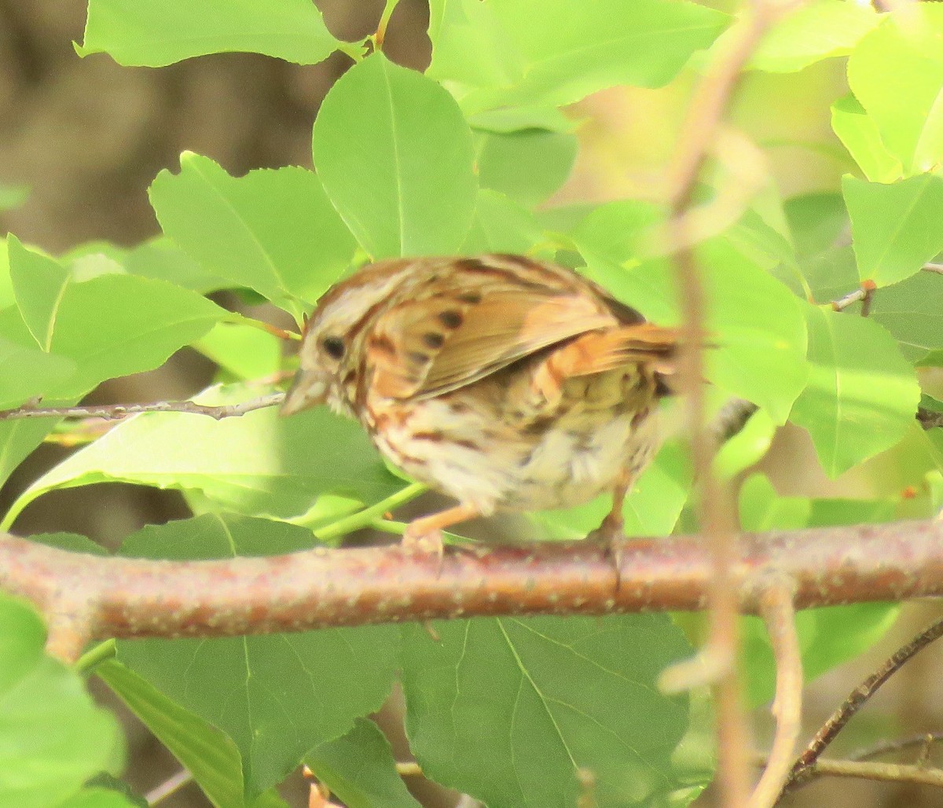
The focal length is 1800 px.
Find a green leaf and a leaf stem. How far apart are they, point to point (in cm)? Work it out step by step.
Green leaf: pixel (231, 458), depth ≈ 40.5 cm
Leaf stem: pixel (371, 513), depth ≈ 40.9 cm
Offset in the image plane ≈ 3.4 cm
Depth offset = 40.9 - 40.5 = 0.4 cm
Straight-line distance = √(offset in the image plane² + depth offset²) = √(3.4² + 0.4²) = 3.4 cm
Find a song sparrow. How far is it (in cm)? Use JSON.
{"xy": [491, 382], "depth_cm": 40.3}
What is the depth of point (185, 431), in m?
0.408
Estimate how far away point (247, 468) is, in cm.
40.5
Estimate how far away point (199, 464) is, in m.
0.404
